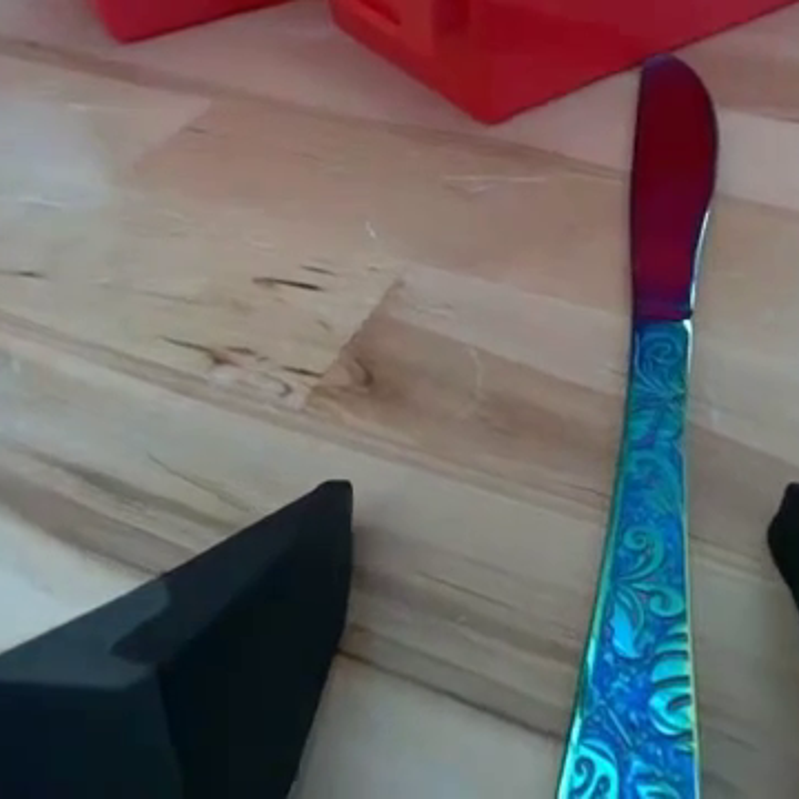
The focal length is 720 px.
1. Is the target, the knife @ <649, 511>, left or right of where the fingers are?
right
